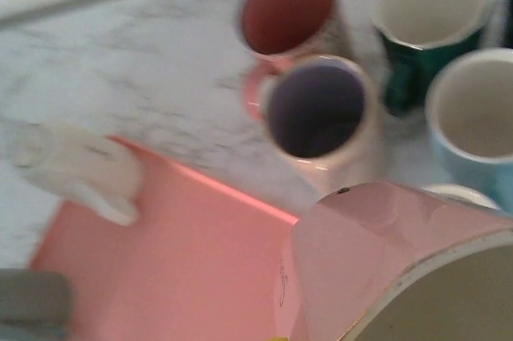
**Left or right: in which direction does the white mug seen at (69, 161) need to move to be horizontally centred, with the camera kept still?**
Right

**With the pink-handled mug seen at (290, 19) as the reference, is the white mug seen at (69, 161) down or up on screen?**
Down

**Which way, left or right, should the pink-handled mug seen at (290, 19) be dragged across the image to reach the white mug seen at (69, 161)?**
Left

**Is the white mug seen at (69, 161) too wide to fit between the fingers when they open to 2in? (Y/N)**
Y

